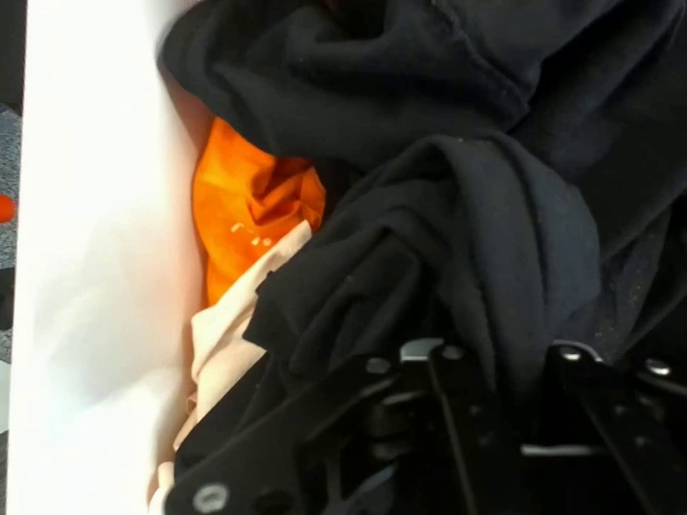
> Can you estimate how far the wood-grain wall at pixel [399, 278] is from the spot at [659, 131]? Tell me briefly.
There isn't a wood-grain wall in this view.
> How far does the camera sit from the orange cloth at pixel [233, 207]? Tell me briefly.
0.279 m.
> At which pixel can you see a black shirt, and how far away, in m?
[498, 94], 0.139 m
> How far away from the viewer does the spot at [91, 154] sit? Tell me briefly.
The spot at [91, 154] sits about 0.212 m away.
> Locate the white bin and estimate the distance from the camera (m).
[96, 286], 0.231 m
